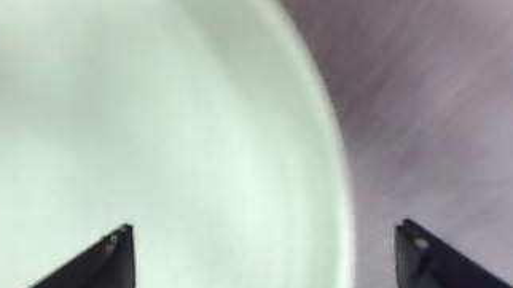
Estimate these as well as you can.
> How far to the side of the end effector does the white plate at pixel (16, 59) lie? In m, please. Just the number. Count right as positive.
-0.076
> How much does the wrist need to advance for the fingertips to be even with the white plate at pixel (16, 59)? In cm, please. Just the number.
9.6
